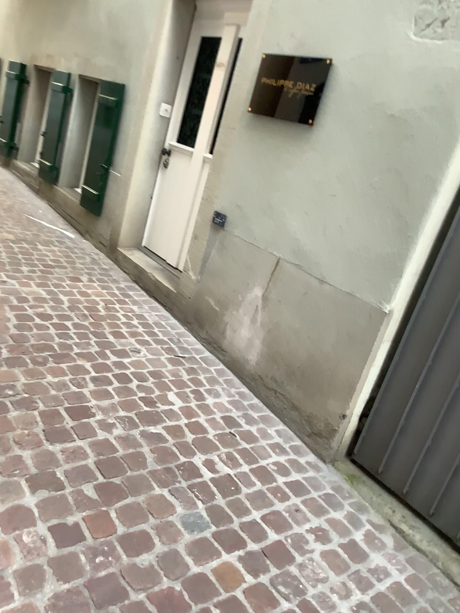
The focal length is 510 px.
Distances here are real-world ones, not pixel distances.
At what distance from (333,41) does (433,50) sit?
1.83ft

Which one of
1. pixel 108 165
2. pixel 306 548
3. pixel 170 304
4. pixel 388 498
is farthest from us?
pixel 108 165

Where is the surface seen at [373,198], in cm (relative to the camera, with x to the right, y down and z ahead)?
(62, -44, 219)

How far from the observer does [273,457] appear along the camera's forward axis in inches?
87.6

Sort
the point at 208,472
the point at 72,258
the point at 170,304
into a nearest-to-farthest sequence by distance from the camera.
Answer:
1. the point at 208,472
2. the point at 170,304
3. the point at 72,258

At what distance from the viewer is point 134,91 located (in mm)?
3848

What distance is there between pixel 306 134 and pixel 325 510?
5.66 ft

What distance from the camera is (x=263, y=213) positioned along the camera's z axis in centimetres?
271

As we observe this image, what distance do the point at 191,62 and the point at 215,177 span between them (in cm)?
121

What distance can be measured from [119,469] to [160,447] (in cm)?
23

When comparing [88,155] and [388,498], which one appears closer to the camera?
[388,498]

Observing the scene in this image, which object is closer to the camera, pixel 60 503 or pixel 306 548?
pixel 60 503

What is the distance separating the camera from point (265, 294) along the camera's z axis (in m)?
2.68

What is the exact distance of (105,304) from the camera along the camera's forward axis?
3.21m

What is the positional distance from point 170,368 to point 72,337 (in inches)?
21.2

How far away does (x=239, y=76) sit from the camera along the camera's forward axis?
2.88 metres

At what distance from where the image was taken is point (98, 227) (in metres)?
4.21

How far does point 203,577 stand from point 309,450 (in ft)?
3.17

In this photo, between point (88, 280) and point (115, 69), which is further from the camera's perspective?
point (115, 69)

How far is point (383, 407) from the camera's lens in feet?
7.38

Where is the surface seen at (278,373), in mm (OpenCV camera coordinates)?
(247, 374, 2578)

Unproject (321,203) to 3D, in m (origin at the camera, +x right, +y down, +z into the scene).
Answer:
(0.44, -0.46, 2.41)

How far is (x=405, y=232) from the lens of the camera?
6.80 ft
